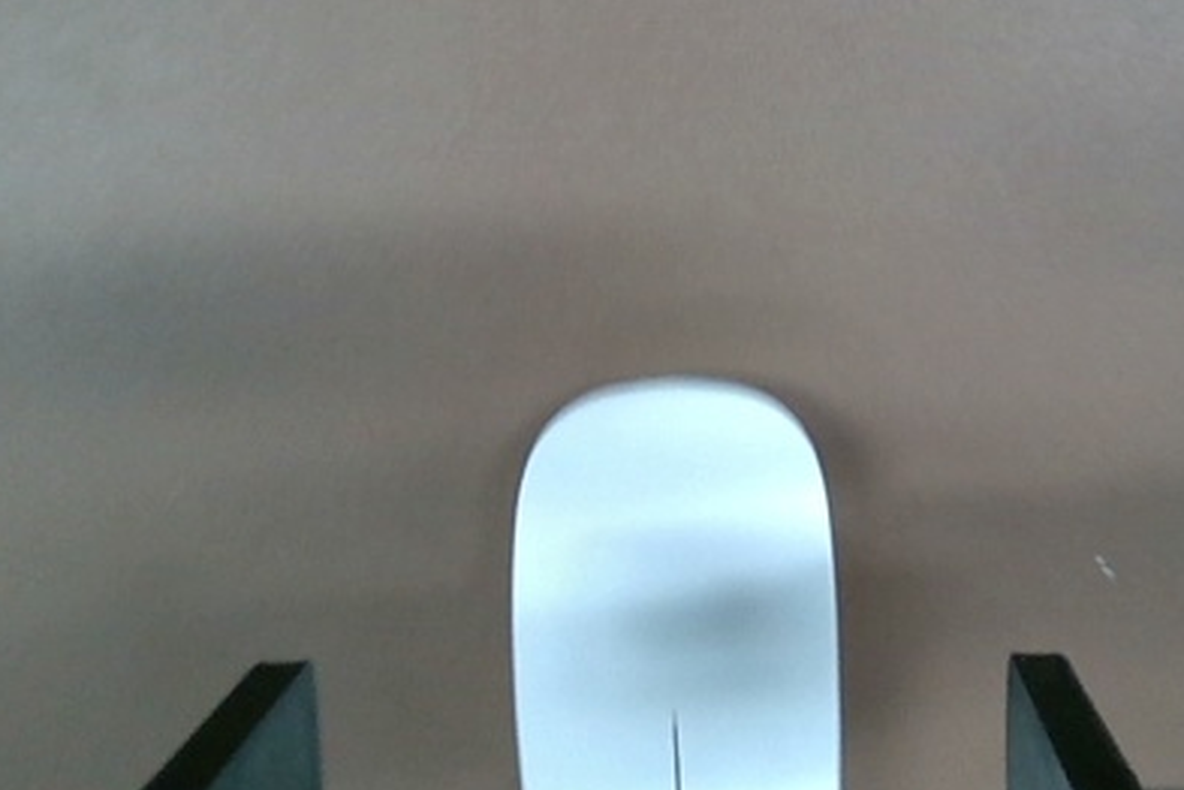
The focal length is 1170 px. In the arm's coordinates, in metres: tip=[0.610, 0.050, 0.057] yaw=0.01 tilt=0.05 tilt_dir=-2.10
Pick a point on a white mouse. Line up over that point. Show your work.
White mouse: pixel (676, 601)
Going straight down, the gripper lands at: (689, 558)
Offset right in the image ≈ -0.003 m
Offset up in the image ≈ -0.008 m
Image right, in the arm's axes = (cos(yaw), sin(yaw)) = (cos(0.01), sin(0.01)) = (1.000, 0.010)
Image up, in the arm's axes = (-sin(yaw), cos(yaw)) = (-0.010, 1.000)
Move = offset right × image right + offset up × image up = -0.003 × (1.000, 0.010) + (-0.008) × (-0.010, 1.000) = (-0.003, -0.008) m
Target = tip + move = (0.610, 0.050) + (-0.003, -0.008) = (0.607, 0.042) m
Distance to move = √((-0.003)² + (-0.008)²) = 0.009 m
Lined up before moving (within 0.02 m)? 0.009 < 0.02, so yes
